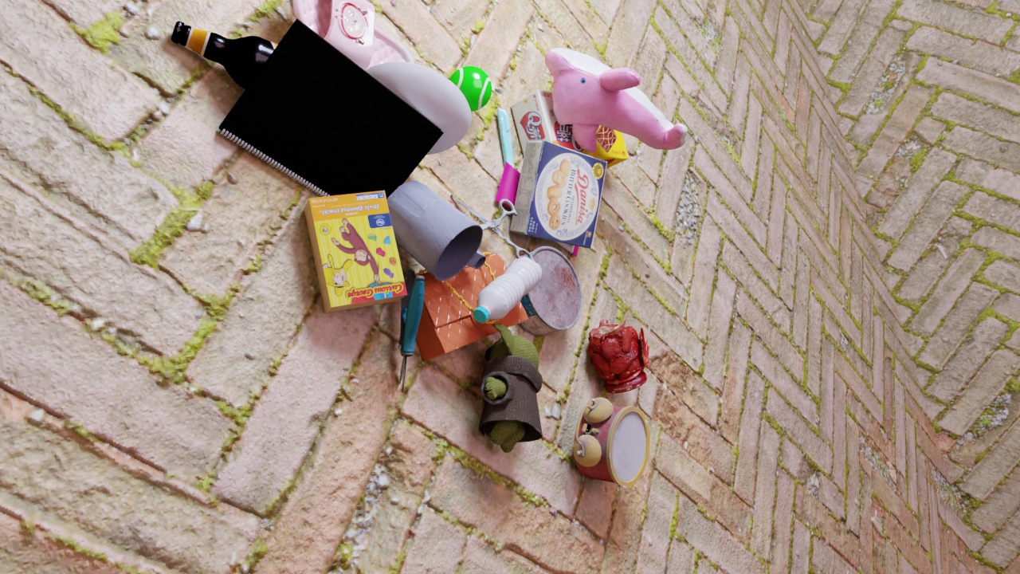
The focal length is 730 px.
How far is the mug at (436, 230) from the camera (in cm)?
92.2
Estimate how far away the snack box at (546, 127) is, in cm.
125.6
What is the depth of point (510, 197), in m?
1.161
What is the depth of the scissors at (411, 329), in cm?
86.3
